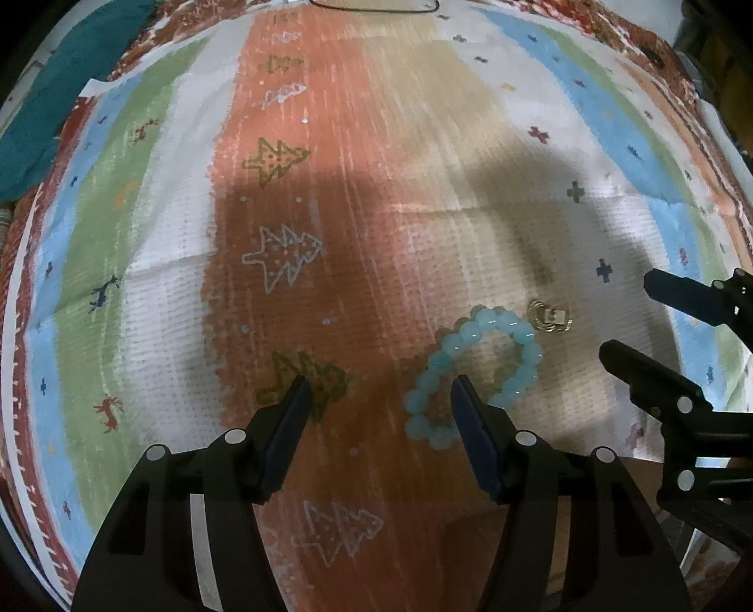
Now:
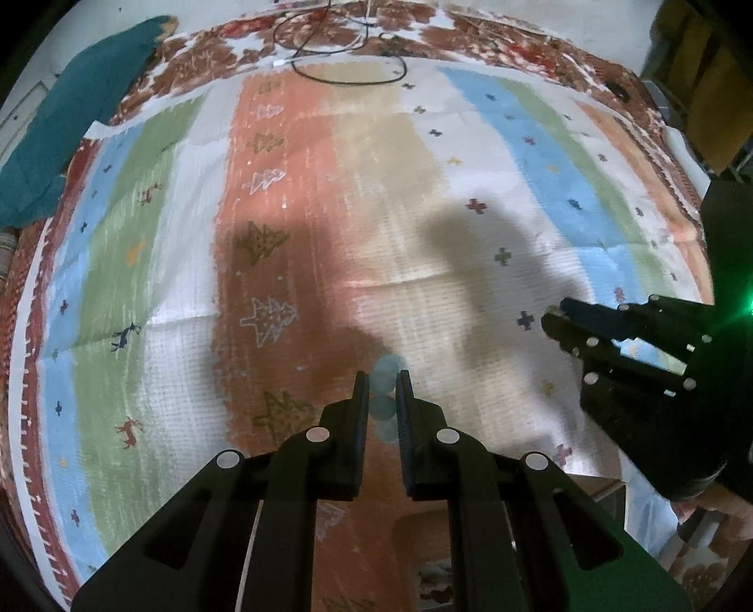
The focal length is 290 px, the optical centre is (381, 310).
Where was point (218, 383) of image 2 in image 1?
[209, 344]
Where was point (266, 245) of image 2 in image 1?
[281, 164]
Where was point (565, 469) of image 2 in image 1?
[635, 453]
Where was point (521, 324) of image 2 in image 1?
[600, 274]
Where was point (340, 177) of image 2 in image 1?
[374, 92]
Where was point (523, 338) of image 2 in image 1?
[601, 291]
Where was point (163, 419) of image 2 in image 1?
[144, 395]
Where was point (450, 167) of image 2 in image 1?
[504, 92]
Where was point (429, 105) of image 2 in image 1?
[469, 35]
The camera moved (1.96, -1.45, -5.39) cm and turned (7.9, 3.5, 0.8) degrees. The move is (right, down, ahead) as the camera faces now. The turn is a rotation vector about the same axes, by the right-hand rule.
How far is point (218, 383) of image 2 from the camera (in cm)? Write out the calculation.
Same point in image 1: (209, 344)
Lens distortion: too large to triangulate
Estimated depth ≈ 16.8 cm
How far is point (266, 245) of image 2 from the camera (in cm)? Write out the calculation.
Same point in image 1: (281, 164)
Lens distortion: too large to triangulate
Estimated depth ≈ 21.0 cm
